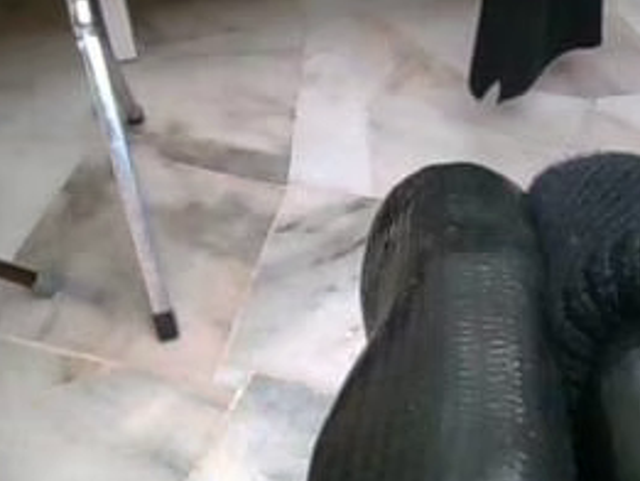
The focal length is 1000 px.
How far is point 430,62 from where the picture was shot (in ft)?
4.724

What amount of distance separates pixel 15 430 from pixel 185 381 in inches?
6.53

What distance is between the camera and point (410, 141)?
1316 millimetres

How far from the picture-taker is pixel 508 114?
1.328 m

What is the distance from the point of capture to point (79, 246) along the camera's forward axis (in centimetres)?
123.6

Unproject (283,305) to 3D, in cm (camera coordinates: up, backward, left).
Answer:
(-7.1, -114.0, 3.8)

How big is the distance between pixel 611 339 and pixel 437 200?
24 mm

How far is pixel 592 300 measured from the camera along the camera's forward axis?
0.216ft

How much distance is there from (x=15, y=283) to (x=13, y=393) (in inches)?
5.02

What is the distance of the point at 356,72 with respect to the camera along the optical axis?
1.444 m

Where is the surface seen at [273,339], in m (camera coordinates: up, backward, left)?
(-0.106, -1.107, 0.047)

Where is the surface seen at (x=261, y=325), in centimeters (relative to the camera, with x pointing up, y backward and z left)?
(-9.1, -112.3, 6.1)

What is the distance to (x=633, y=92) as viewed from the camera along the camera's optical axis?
132.1 centimetres

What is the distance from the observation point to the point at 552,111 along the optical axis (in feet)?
4.320

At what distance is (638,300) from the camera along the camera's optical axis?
0.213 feet

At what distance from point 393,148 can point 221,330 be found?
0.351 meters

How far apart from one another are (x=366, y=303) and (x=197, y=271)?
3.625 feet
